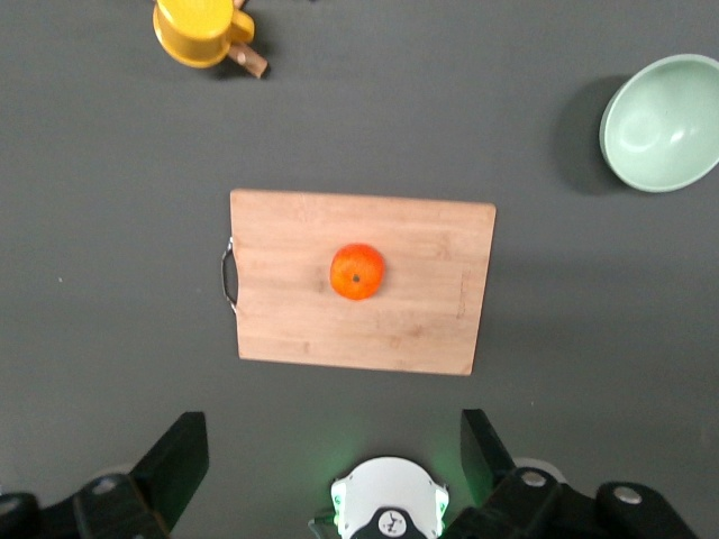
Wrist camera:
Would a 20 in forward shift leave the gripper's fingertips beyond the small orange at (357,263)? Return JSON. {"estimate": true}
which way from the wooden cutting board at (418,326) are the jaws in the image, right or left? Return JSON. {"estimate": "left"}
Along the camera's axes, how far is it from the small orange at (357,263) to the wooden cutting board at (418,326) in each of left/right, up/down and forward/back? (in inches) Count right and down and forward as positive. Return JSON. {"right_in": 3.2, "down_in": 3.3, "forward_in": 3.0}
